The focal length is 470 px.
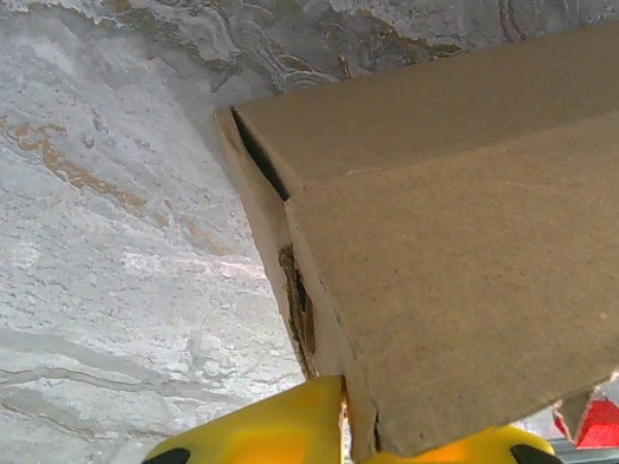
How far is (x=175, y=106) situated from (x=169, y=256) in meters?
0.081

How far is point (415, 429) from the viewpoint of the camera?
2.70 inches

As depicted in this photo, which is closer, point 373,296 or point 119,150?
point 373,296

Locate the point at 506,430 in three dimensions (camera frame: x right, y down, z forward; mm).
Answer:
(28, 29, 65)

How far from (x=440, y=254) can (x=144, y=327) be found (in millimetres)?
225

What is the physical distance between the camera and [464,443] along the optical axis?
0.064m

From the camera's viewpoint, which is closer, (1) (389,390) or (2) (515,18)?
(1) (389,390)

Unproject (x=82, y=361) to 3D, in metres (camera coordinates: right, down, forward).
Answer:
(-0.129, 0.074, 0.271)

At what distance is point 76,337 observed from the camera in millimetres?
263

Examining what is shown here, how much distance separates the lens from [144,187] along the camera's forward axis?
0.782 ft

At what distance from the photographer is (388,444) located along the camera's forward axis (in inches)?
2.48

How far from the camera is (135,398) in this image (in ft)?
0.953

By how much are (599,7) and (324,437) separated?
0.303m

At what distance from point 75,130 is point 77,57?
0.108 feet

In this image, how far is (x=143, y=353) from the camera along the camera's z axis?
10.97 inches

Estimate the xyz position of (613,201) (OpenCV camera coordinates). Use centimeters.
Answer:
(6.5, -0.7, 9.5)

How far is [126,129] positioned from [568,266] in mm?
204

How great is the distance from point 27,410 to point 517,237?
293 mm

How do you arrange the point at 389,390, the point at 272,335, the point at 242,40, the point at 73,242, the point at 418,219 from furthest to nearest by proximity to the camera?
the point at 272,335
the point at 73,242
the point at 242,40
the point at 418,219
the point at 389,390

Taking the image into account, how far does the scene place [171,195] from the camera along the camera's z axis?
0.799ft

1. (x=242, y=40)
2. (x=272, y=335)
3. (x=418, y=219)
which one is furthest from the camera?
(x=272, y=335)

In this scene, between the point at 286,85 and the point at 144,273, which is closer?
the point at 286,85

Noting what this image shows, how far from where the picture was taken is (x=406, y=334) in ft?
0.243
